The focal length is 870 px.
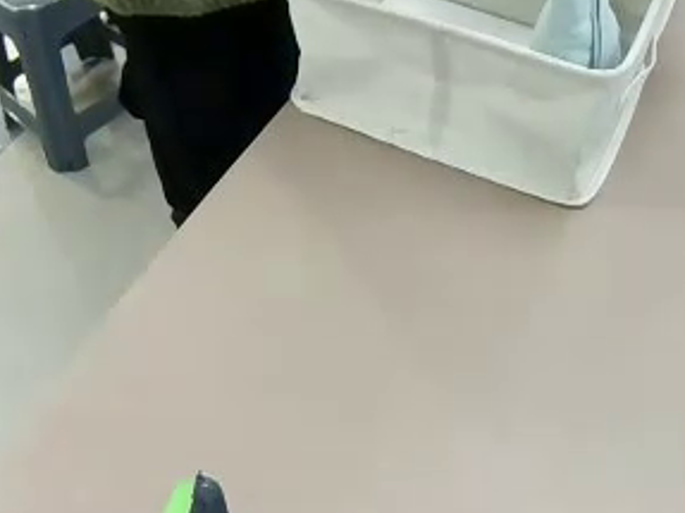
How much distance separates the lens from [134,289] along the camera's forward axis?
24.85 inches

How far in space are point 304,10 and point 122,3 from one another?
21.6 cm

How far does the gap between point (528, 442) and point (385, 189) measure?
0.24 metres

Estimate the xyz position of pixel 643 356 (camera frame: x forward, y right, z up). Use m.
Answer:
(0.598, 0.217, -0.073)

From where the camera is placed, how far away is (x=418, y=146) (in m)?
0.71

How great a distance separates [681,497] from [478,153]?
31.2cm

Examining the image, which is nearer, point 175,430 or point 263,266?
point 175,430

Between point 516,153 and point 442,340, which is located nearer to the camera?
point 442,340

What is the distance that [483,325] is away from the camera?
61.7 cm

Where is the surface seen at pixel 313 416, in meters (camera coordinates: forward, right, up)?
(0.574, -0.020, -0.107)

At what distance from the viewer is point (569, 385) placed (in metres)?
0.59

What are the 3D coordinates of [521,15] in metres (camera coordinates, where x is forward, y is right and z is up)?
(0.819, 0.176, 0.238)

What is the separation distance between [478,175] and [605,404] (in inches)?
8.82

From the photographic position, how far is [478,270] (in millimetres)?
646

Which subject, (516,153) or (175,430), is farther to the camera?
(516,153)

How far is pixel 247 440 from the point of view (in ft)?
1.85

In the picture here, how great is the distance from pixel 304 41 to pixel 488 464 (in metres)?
0.36

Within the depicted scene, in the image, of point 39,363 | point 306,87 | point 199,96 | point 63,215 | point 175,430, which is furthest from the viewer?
point 63,215

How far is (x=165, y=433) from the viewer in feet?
1.85

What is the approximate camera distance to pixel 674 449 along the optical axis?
55.4cm

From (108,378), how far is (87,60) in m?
1.60

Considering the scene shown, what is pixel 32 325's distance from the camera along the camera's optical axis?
1.66 metres

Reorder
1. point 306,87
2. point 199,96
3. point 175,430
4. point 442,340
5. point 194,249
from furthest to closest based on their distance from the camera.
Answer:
point 199,96
point 306,87
point 194,249
point 442,340
point 175,430
